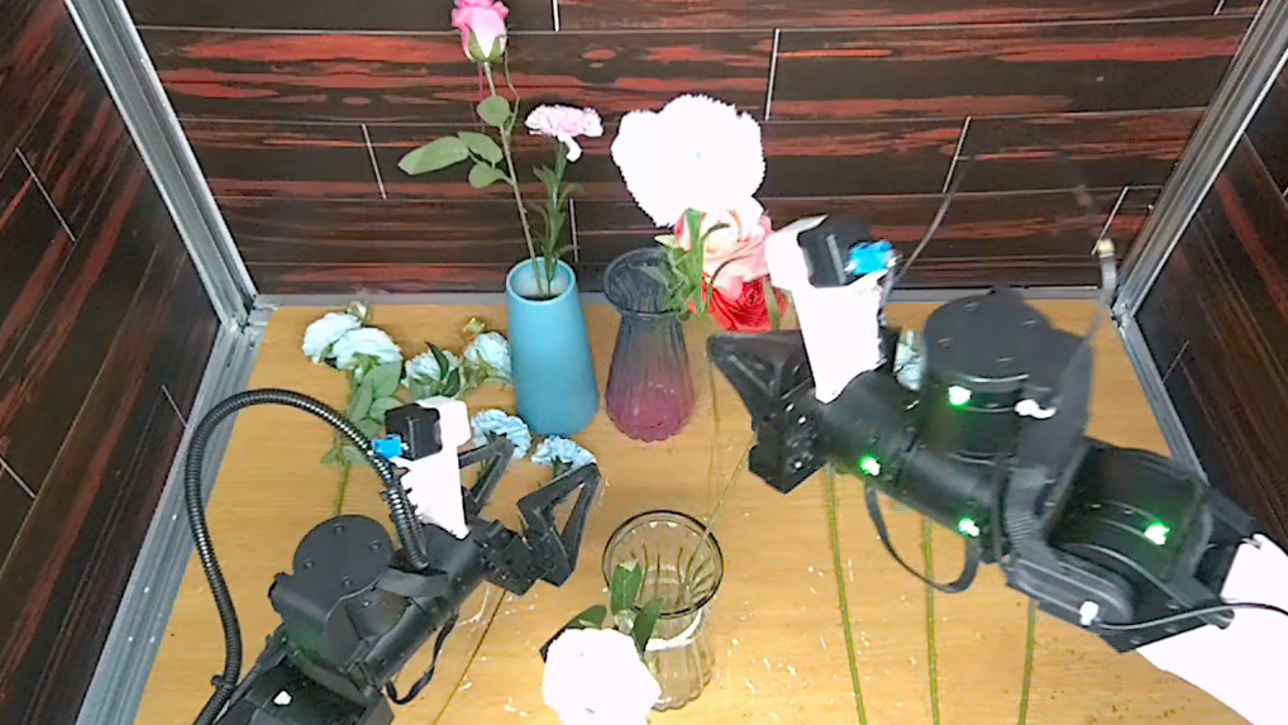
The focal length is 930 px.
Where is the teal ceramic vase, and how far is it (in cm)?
(553, 376), 100.4 cm
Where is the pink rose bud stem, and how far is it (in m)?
(481, 18), 0.861 m
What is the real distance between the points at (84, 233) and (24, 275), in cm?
10.0
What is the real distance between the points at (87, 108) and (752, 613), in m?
0.854
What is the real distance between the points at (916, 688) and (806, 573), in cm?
15.3
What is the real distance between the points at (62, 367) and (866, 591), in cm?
82.2
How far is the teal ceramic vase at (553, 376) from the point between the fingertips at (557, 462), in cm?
30.3
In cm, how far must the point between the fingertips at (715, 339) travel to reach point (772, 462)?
10.4
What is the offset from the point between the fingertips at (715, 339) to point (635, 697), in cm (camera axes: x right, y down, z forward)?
-5.0, 19.2, -9.4
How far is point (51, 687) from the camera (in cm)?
87.8
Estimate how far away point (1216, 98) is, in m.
1.011
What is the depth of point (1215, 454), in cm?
107.9
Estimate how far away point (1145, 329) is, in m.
1.244
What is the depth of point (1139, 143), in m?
1.078
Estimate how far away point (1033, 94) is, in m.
1.015
